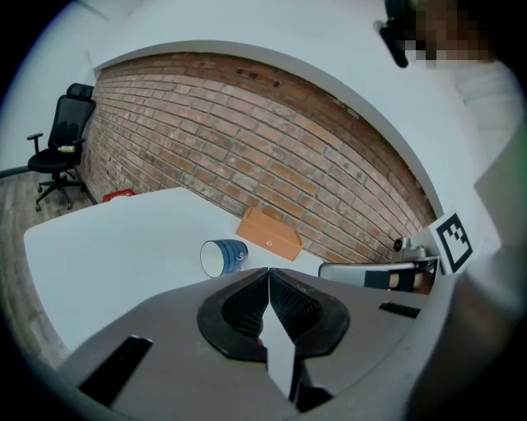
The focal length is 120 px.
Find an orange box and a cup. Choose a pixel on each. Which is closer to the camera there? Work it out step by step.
Orange box: pixel (258, 229), depth ≈ 41.6 cm
Cup: pixel (222, 256), depth ≈ 21.4 cm
Comparison: 21.4 < 41.6
Closer to the camera: cup
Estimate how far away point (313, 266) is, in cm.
47.7
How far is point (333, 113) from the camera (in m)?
0.42
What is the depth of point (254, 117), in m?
0.45
